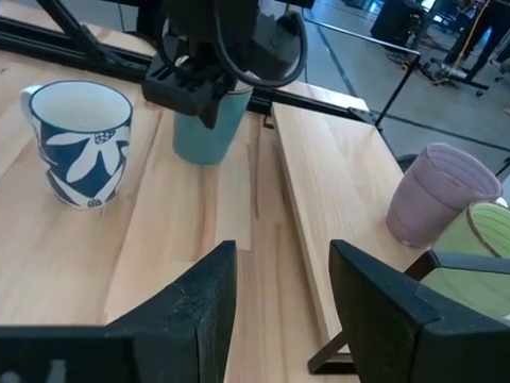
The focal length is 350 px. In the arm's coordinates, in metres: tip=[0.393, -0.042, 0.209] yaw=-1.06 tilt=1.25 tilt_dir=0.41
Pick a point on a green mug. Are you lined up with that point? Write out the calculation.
Green mug: pixel (498, 227)
Where the gripper would land if it went straight down: below the image
Gap right in the image: about 0.240 m
Gap up in the image: about 0.145 m
Image right, in the arm's axes = (cos(yaw), sin(yaw)) = (cos(-1.06), sin(-1.06)) = (0.489, -0.872)
Image up, in the arm's axes = (-sin(yaw), cos(yaw)) = (0.872, 0.489)
Move = gap right * image right + gap up * image up = 0.240 * (0.489, -0.872) + 0.145 * (0.872, 0.489) = (0.244, -0.138) m
New position = tip + move = (0.393, -0.042) + (0.244, -0.138) = (0.637, -0.180) m
Distance to move = sqrt(0.244^2 + (-0.138)^2) = 0.280 m
Lined up (within 0.02 m)? 0.280 >= 0.02, so no
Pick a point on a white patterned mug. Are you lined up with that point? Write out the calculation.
White patterned mug: pixel (77, 111)
Where the gripper would land if it went straight down: below the image
Gap right in the image: about -0.158 m
Gap up in the image: about 0.241 m
Image right, in the arm's axes = (cos(yaw), sin(yaw)) = (cos(-1.06), sin(-1.06)) = (0.489, -0.872)
Image up, in the arm's axes = (-sin(yaw), cos(yaw)) = (0.872, 0.489)
Move = gap right * image right + gap up * image up = -0.158 * (0.489, -0.872) + 0.241 * (0.872, 0.489) = (0.133, 0.256) m
New position = tip + move = (0.393, -0.042) + (0.133, 0.256) = (0.526, 0.214) m
Distance to move = sqrt(0.133^2 + 0.256^2) = 0.288 m
Lined up (within 0.02 m)? 0.288 >= 0.02, so no
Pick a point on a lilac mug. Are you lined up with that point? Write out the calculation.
Lilac mug: pixel (449, 181)
Where the gripper would land if it went straight down: below the image
Gap right in the image: about 0.206 m
Gap up in the image: about 0.192 m
Image right, in the arm's axes = (cos(yaw), sin(yaw)) = (cos(-1.06), sin(-1.06)) = (0.489, -0.872)
Image up, in the arm's axes = (-sin(yaw), cos(yaw)) = (0.872, 0.489)
Move = gap right * image right + gap up * image up = 0.206 * (0.489, -0.872) + 0.192 * (0.872, 0.489) = (0.268, -0.086) m
New position = tip + move = (0.393, -0.042) + (0.268, -0.086) = (0.661, -0.128) m
Distance to move = sqrt(0.268^2 + (-0.086)^2) = 0.281 m
Lined up (within 0.02 m)? 0.281 >= 0.02, so no
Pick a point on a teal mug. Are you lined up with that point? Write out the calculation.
Teal mug: pixel (201, 144)
Where the gripper would land if it went straight down: below the image
Gap right in the image: about -0.031 m
Gap up in the image: about 0.302 m
Image right, in the arm's axes = (cos(yaw), sin(yaw)) = (cos(-1.06), sin(-1.06)) = (0.489, -0.872)
Image up, in the arm's axes = (-sin(yaw), cos(yaw)) = (0.872, 0.489)
Move = gap right * image right + gap up * image up = -0.031 * (0.489, -0.872) + 0.302 * (0.872, 0.489) = (0.248, 0.175) m
New position = tip + move = (0.393, -0.042) + (0.248, 0.175) = (0.641, 0.133) m
Distance to move = sqrt(0.248^2 + 0.175^2) = 0.304 m
Lined up (within 0.02 m)? 0.304 >= 0.02, so no
